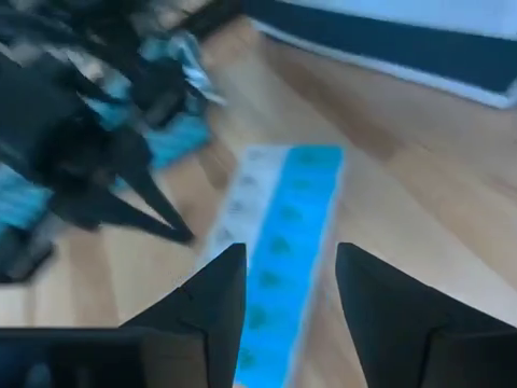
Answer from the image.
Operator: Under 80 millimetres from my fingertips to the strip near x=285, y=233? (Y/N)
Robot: N.
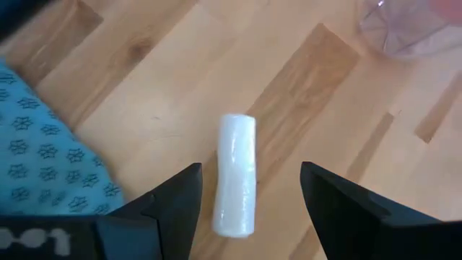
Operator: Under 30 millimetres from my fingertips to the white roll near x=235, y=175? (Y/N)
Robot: N.
